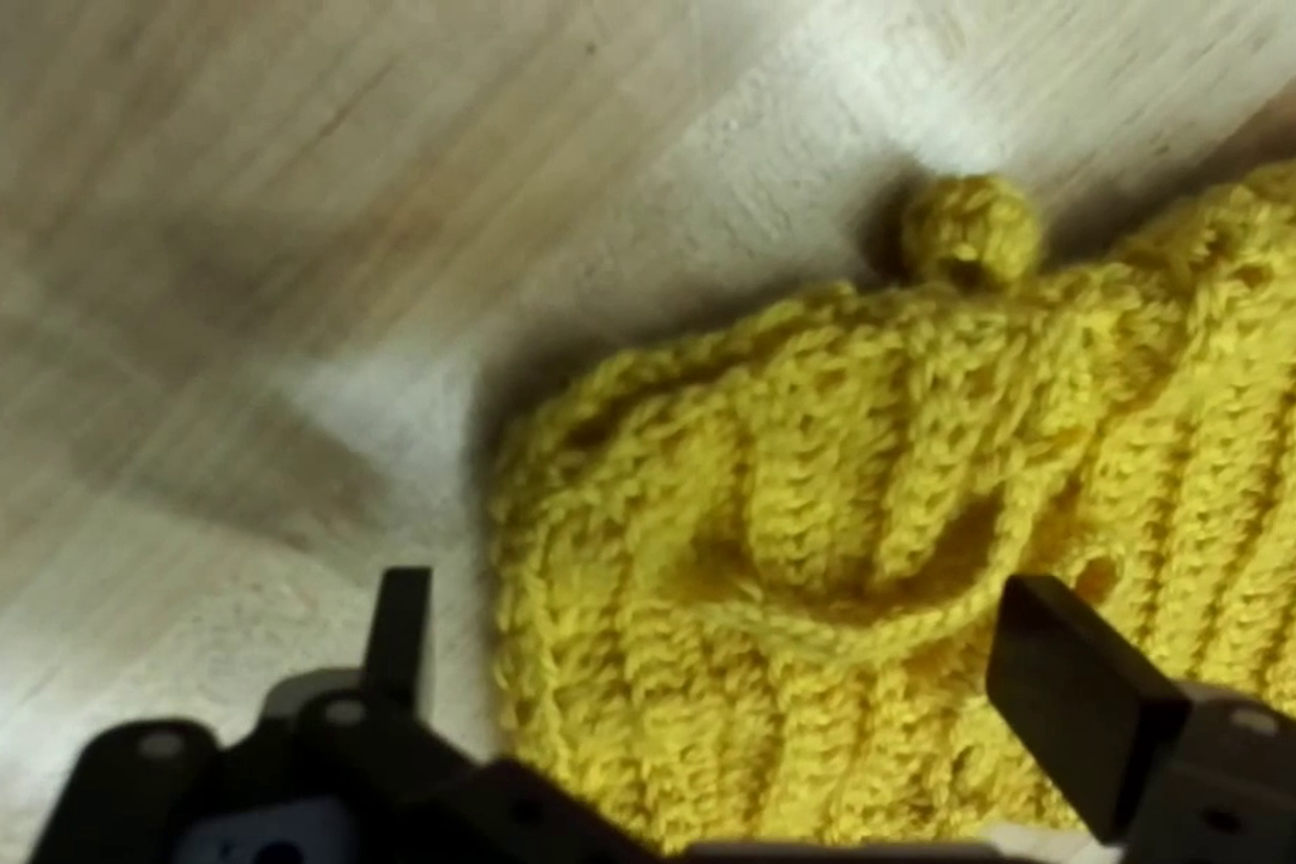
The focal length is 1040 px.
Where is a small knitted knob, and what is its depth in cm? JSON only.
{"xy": [970, 233], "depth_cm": 16.4}
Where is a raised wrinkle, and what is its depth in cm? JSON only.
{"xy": [854, 636], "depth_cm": 18.0}
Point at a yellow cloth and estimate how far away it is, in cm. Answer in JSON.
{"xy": [782, 733], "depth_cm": 19.3}
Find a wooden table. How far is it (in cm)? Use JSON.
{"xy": [192, 592], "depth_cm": 16.1}
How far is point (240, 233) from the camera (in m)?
0.138
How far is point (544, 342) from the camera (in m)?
0.162
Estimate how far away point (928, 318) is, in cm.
16.5
